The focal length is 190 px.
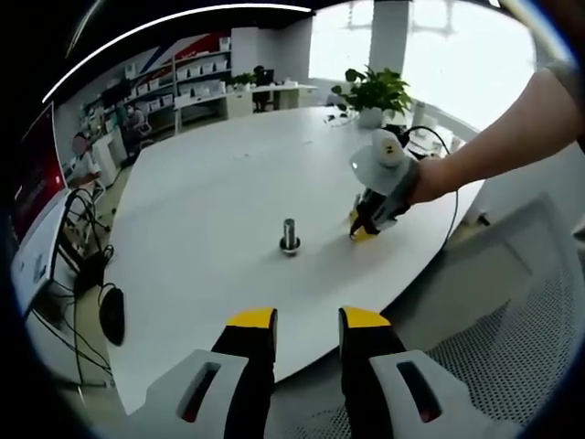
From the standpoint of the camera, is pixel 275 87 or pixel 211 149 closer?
pixel 211 149

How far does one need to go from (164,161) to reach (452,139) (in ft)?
5.28

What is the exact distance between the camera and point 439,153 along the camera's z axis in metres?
0.80

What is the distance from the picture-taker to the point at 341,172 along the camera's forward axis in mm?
540

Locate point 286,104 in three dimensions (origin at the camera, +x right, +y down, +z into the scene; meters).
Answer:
(-0.351, -2.161, 3.076)

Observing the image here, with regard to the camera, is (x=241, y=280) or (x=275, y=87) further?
(x=275, y=87)

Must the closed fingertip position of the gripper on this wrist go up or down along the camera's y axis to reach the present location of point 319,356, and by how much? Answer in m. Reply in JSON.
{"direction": "down", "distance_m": 0.127}

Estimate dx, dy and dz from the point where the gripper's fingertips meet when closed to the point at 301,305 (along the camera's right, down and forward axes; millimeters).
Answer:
(-4, 72, 143)

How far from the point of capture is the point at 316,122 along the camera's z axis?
925 mm

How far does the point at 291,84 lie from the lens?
9.562 ft

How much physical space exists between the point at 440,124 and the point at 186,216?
107.17 inches

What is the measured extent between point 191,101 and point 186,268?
287.2 cm

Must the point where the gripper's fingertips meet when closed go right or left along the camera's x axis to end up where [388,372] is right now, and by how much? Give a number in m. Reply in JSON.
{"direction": "right", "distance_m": 0.031}

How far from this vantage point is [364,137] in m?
0.79

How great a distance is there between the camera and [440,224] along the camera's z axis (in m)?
0.40

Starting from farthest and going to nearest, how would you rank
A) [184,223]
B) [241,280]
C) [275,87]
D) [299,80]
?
[299,80] → [275,87] → [184,223] → [241,280]

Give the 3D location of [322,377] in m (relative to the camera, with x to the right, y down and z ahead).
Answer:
(0.022, 0.204, 0.195)

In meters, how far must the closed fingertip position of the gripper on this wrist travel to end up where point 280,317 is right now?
0.16

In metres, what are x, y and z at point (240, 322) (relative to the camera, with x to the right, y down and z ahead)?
(-0.034, 0.052, 0.087)

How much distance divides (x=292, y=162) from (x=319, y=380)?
550 millimetres

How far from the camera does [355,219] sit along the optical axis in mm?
349

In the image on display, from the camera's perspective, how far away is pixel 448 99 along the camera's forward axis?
154.8 cm

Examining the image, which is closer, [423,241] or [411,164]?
[411,164]

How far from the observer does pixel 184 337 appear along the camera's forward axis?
208 millimetres

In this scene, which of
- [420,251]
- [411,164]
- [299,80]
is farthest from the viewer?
[299,80]

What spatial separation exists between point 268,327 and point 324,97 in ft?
14.01

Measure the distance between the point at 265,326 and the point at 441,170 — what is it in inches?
10.67
